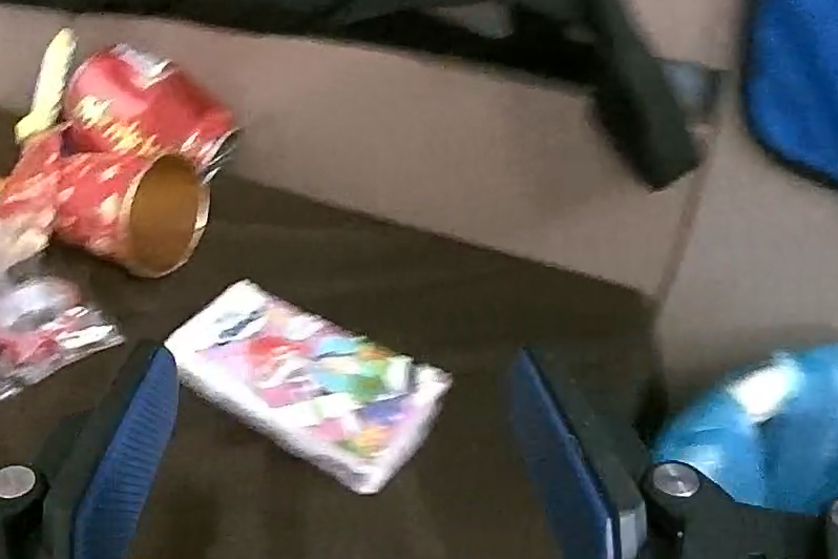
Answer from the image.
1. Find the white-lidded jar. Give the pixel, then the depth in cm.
White-lidded jar not visible.
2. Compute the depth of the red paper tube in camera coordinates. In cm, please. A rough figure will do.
Around 30 cm.
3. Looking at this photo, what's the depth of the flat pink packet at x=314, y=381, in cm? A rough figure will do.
Around 25 cm.
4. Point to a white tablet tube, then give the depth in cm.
No white tablet tube in view.
